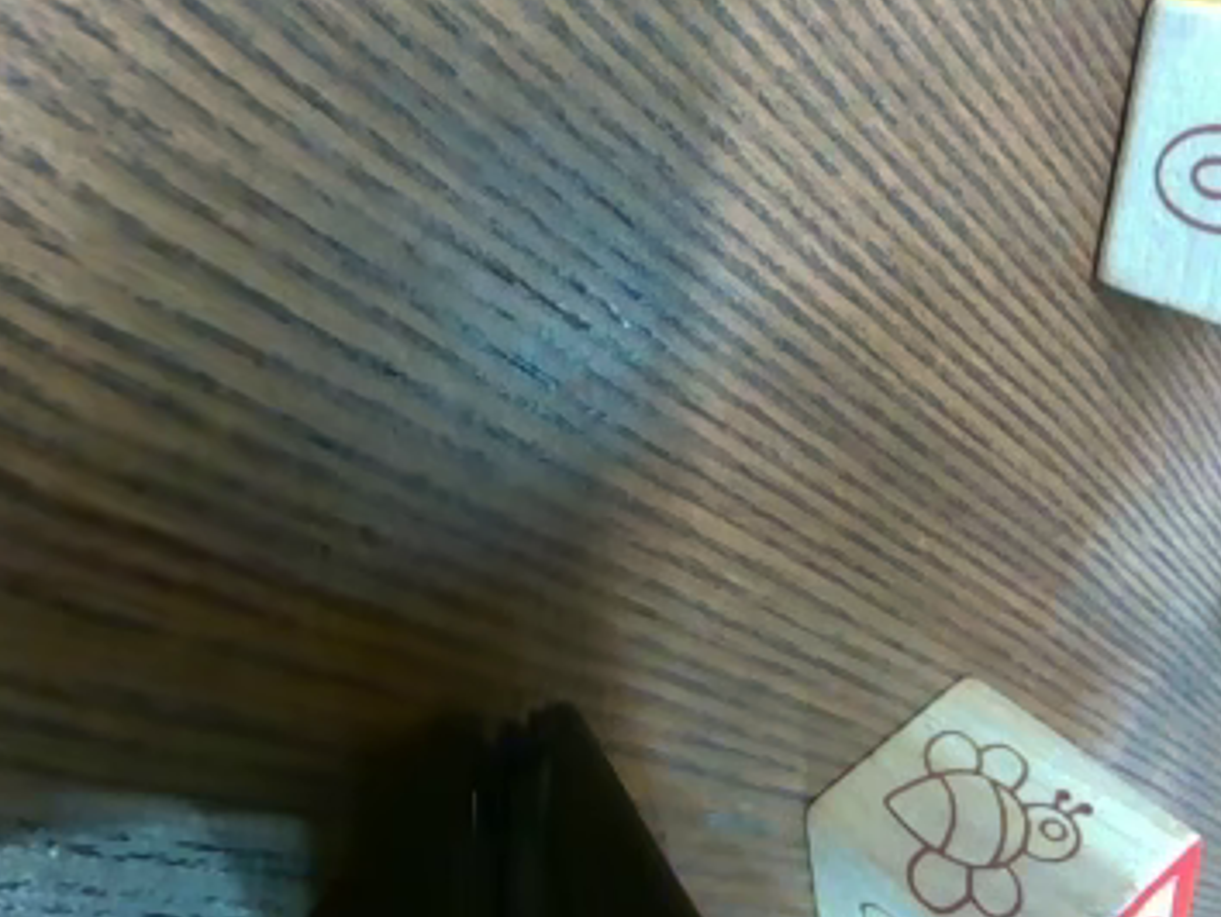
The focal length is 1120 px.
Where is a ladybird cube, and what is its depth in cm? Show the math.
Location: (1005, 867)
Edge pixels: (808, 832), (1191, 832)
Size in pixels = 1191 - 808 = 383 px
Physical size ≈ 4.1 cm
Distance = focal length × physical size / size in pixels = 1120 × 4.1 / 383 = 12.0 cm
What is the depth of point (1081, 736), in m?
0.17
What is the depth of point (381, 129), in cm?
7.1
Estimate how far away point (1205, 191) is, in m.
0.11
